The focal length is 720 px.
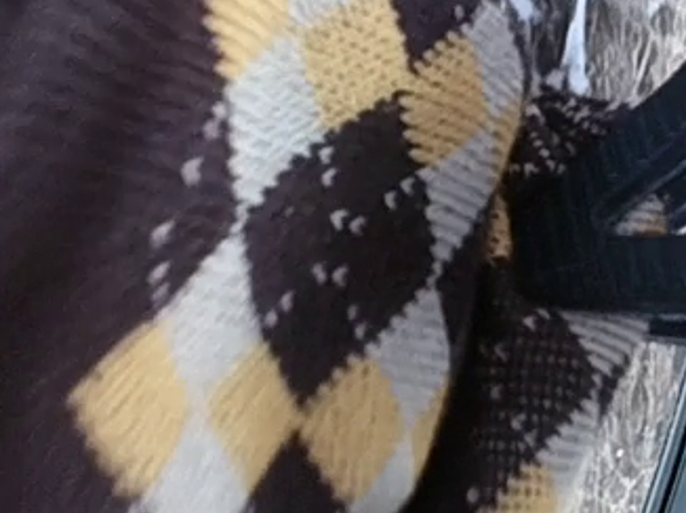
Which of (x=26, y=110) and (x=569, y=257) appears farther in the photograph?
(x=569, y=257)

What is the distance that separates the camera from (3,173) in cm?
6.9

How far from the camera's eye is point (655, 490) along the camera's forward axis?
0.602 ft

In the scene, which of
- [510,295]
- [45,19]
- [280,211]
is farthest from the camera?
[510,295]

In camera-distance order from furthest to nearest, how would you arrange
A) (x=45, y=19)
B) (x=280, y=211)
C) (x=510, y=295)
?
(x=510, y=295) > (x=280, y=211) > (x=45, y=19)

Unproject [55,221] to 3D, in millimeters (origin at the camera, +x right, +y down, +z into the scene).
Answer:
(-31, -4, 73)

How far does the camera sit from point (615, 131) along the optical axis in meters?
0.104

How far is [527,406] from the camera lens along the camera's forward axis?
0.336 feet

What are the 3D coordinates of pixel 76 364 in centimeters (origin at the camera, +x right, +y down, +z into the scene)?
(-3.0, 1.2, 7.6)

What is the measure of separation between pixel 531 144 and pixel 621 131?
1.6cm

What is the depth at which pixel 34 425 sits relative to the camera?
7.4 centimetres

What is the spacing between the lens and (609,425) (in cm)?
15.9

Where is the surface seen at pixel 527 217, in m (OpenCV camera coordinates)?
(0.029, -0.006, 0.112)

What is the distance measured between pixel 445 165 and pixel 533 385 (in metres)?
0.035

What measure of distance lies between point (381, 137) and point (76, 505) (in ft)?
0.201

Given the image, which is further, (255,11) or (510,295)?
(510,295)

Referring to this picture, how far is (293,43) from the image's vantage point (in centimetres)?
8.7

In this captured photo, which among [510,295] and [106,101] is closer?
[106,101]

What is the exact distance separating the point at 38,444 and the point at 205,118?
4.2cm

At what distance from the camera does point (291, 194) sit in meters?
0.090

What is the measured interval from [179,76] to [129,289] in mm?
24

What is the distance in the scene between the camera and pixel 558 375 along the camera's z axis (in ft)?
0.338

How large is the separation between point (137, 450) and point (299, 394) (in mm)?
23
